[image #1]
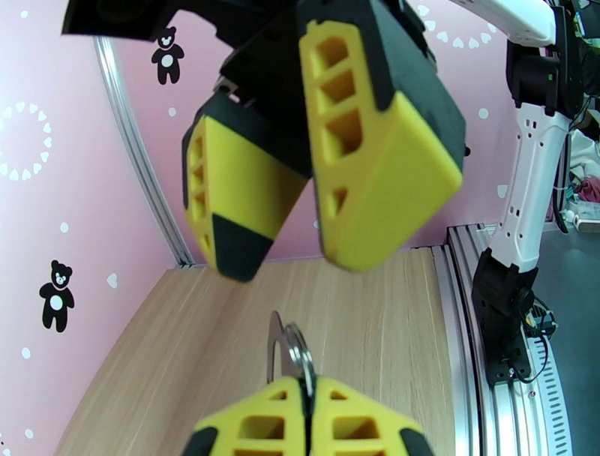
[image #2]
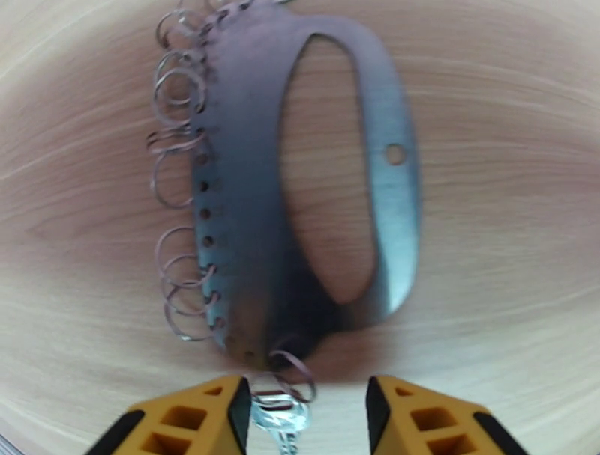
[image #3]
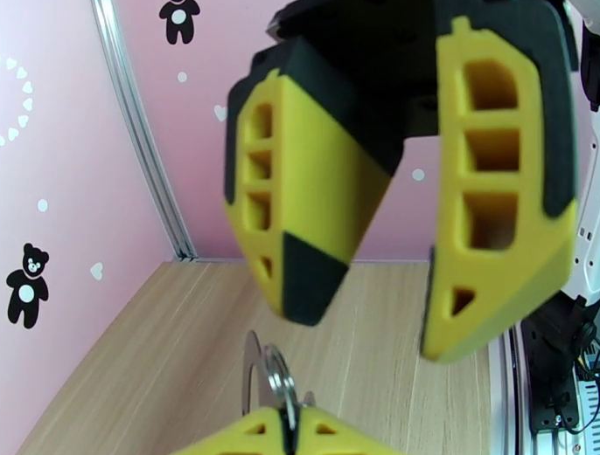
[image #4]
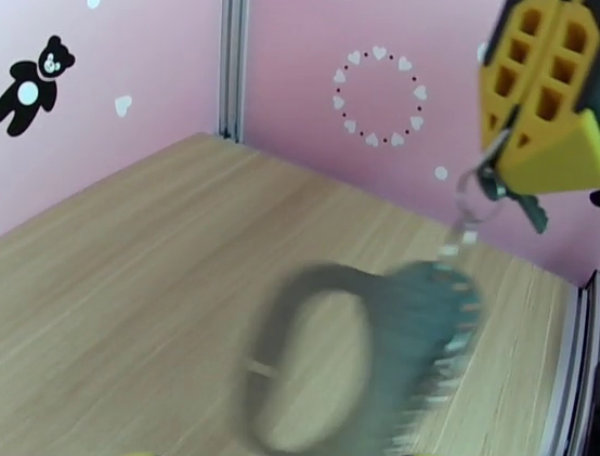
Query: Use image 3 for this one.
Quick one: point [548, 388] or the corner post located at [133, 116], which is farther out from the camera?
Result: corner post located at [133, 116]
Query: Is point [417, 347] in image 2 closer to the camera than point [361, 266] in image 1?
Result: nope
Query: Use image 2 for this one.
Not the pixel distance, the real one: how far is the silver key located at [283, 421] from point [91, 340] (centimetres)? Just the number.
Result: 10.1
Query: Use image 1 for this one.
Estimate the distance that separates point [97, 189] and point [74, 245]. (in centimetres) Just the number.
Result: 15.9
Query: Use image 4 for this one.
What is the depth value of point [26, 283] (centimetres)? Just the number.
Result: 47.0
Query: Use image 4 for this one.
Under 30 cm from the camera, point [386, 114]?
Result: nope
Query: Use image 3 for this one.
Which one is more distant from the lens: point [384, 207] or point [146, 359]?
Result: point [384, 207]
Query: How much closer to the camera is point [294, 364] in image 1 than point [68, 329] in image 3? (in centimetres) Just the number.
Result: 48.4
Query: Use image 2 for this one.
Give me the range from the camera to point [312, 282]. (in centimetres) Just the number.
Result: 11.4
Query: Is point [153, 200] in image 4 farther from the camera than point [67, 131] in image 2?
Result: yep
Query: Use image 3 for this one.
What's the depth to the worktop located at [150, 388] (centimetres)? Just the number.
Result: 50.6
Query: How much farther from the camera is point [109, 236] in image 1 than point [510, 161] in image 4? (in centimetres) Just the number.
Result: 53.3
